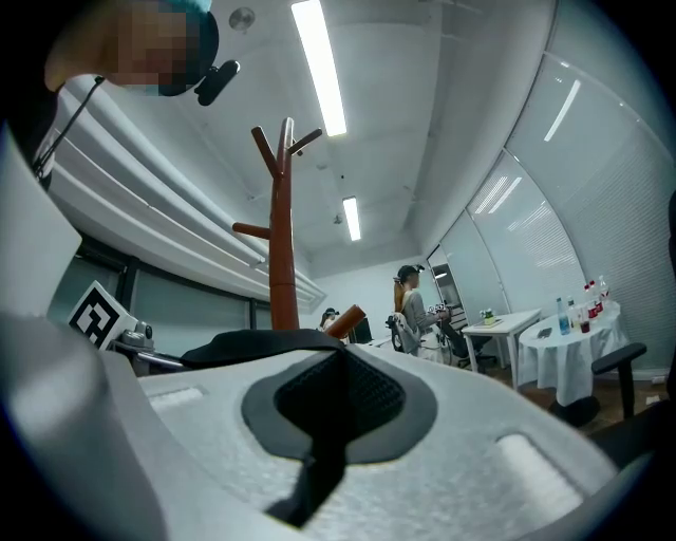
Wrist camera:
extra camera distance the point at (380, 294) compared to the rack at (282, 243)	385 cm
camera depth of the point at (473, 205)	192 cm
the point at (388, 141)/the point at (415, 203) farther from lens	the point at (415, 203)
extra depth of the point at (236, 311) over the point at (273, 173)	181 cm
